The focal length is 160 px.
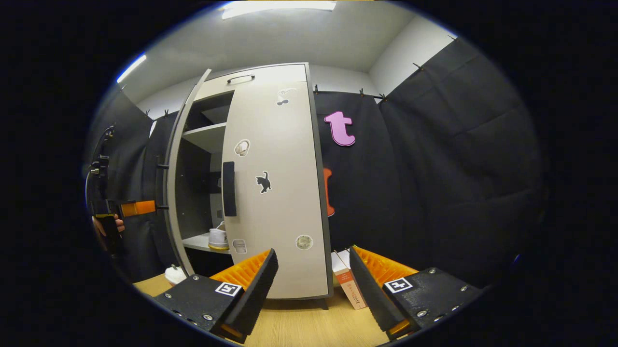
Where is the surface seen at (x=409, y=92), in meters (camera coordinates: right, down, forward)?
(0.666, -0.642, 0.724)

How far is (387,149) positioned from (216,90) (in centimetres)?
97.7

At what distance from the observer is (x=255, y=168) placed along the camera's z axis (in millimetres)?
273

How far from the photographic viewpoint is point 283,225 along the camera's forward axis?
0.257 meters

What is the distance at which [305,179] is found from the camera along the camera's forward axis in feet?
0.923

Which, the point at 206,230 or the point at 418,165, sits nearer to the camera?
the point at 206,230

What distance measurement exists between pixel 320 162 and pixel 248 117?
0.634 feet

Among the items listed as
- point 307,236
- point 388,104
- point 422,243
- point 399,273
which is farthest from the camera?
point 388,104

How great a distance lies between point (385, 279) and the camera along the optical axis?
2.84 inches

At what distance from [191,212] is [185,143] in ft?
0.986

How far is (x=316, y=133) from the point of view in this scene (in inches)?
12.11

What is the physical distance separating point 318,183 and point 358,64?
224.1 cm

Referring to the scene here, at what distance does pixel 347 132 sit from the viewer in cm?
89.4

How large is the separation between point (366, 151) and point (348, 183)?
257 millimetres

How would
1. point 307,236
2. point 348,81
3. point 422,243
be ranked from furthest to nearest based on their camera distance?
point 348,81, point 422,243, point 307,236

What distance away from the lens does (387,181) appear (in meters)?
0.848

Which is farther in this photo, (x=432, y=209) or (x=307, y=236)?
(x=432, y=209)

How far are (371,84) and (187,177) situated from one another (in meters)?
2.153

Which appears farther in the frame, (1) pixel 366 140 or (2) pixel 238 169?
(1) pixel 366 140

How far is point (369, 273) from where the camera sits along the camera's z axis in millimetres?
83

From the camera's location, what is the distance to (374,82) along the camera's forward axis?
151.7 centimetres

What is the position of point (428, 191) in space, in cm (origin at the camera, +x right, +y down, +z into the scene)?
(66.2, 9.1, 68.2)

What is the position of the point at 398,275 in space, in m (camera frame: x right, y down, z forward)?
(0.060, 0.076, 0.072)
